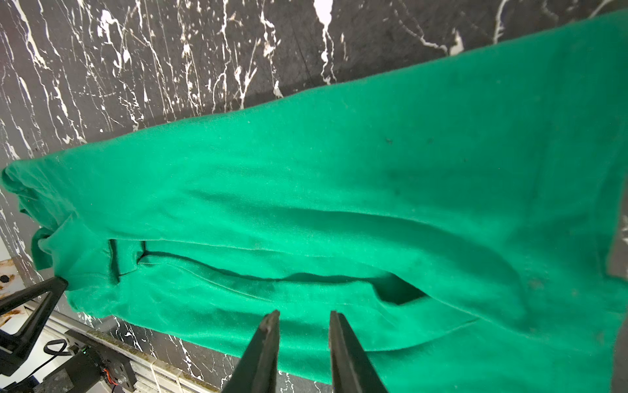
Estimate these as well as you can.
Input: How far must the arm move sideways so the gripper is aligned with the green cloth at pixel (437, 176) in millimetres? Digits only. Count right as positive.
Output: +73
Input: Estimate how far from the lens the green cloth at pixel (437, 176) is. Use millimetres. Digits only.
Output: 122
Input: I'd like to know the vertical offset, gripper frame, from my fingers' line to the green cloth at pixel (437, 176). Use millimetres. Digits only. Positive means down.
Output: -44
